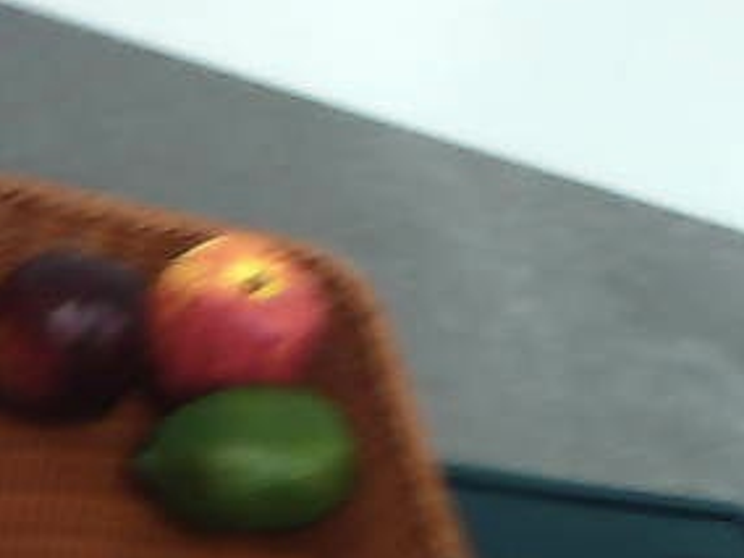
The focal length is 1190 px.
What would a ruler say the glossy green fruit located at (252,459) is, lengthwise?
Looks like 8.3 centimetres.

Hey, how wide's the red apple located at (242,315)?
I'd put it at 7.3 centimetres.

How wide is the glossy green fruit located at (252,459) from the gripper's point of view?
I'd estimate 5.3 centimetres.

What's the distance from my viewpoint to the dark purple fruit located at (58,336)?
That's 43.3 centimetres.

